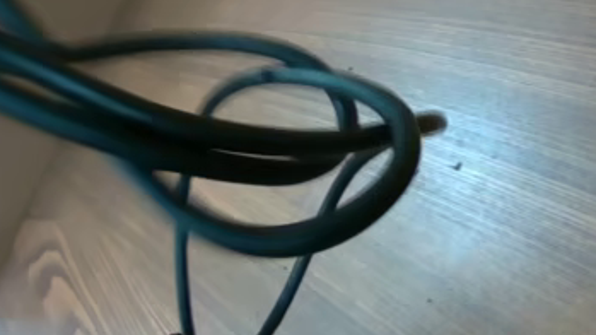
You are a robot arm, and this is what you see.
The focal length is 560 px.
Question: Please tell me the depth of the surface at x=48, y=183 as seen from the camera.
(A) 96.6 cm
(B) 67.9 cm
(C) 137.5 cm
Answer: A

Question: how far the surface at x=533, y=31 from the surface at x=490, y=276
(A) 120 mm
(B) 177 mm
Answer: B

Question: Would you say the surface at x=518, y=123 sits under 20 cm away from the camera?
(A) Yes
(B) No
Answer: B

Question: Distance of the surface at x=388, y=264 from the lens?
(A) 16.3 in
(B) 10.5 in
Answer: A

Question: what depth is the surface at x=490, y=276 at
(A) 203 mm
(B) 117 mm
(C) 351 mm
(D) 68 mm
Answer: C

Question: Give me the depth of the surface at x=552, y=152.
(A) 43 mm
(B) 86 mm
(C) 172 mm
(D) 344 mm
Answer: D

